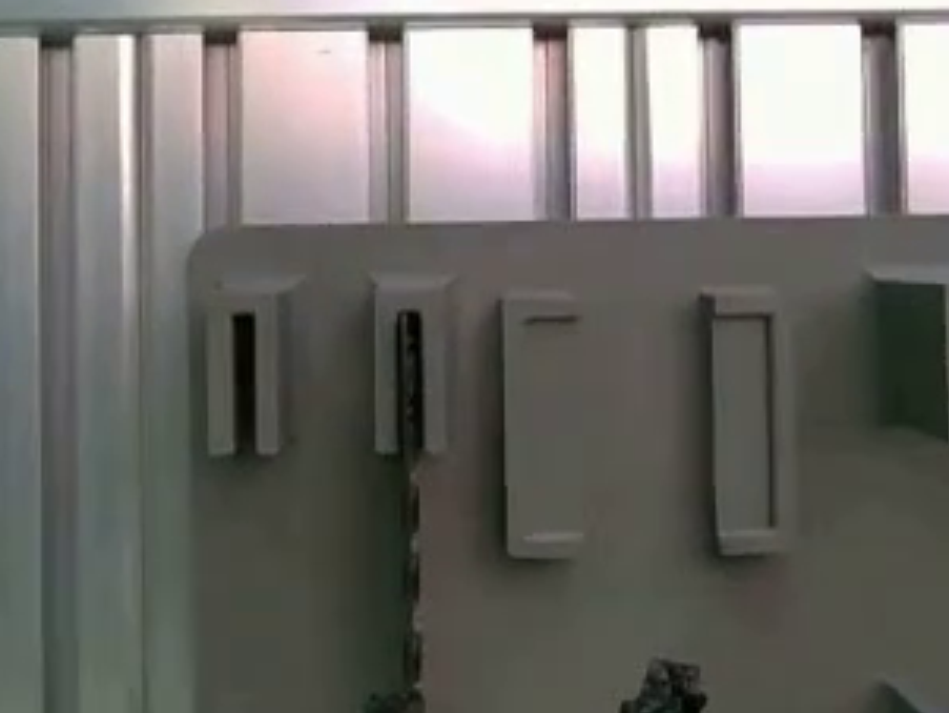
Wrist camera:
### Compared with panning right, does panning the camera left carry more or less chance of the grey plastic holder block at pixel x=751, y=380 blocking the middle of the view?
Less.

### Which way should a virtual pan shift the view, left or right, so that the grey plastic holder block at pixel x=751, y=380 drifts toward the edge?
Left.

